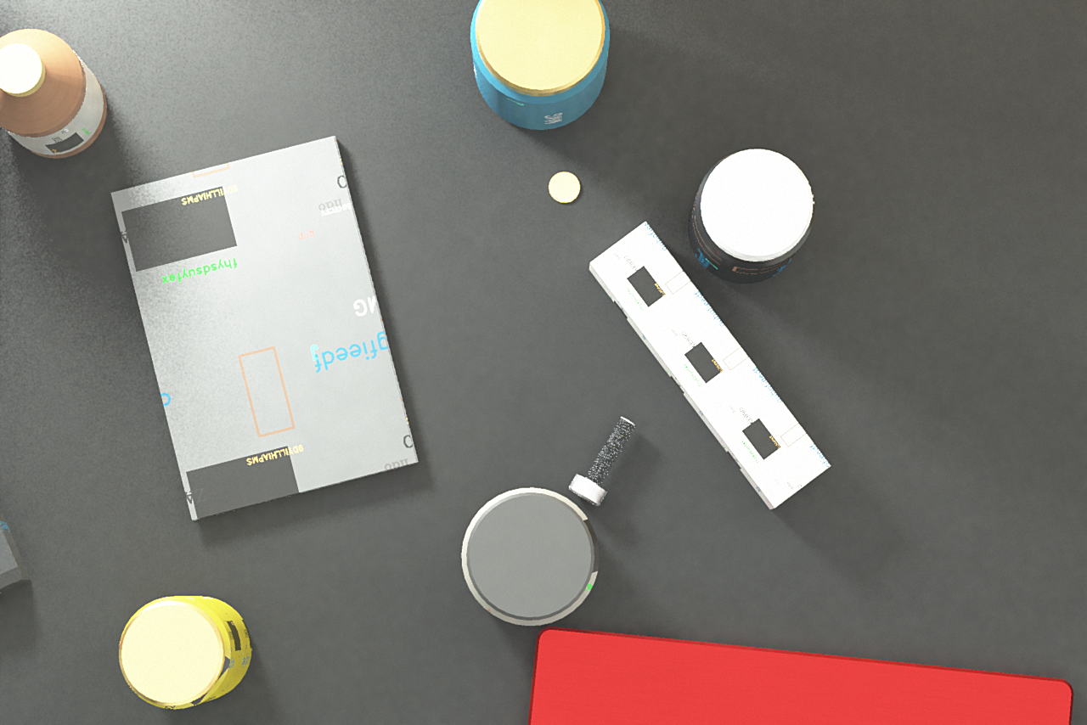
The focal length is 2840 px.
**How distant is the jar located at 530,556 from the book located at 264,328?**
Approx. 26 cm.

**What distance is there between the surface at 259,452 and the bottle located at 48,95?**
Approx. 27 cm.

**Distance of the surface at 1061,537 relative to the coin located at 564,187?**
Approx. 39 cm.

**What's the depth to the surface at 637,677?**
Approx. 181 cm.

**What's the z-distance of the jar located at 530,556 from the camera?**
Approx. 169 cm.

